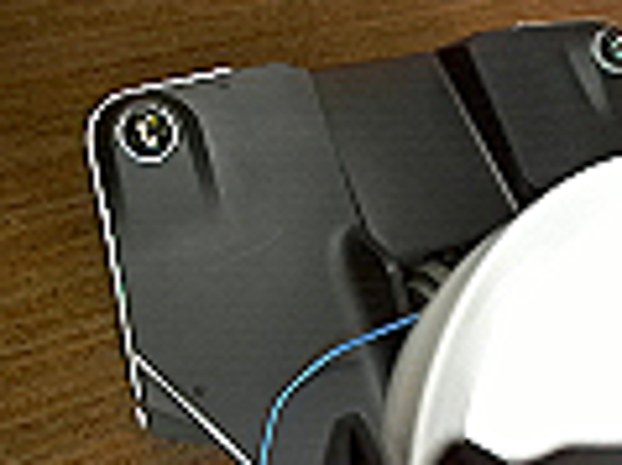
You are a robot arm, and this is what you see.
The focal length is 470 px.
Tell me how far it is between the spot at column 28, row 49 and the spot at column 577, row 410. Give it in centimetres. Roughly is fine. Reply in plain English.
The distance separating the spot at column 28, row 49 and the spot at column 577, row 410 is roughly 69cm.
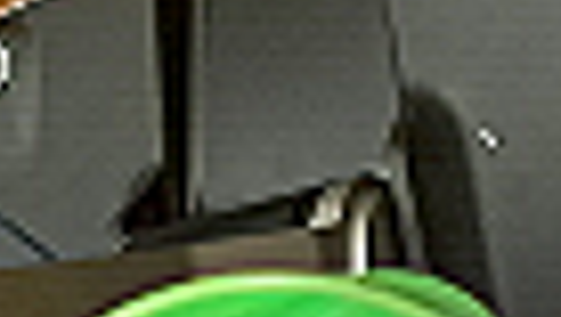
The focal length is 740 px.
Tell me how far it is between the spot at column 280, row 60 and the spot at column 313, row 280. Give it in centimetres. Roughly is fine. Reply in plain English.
The distance separating the spot at column 280, row 60 and the spot at column 313, row 280 is roughly 44cm.
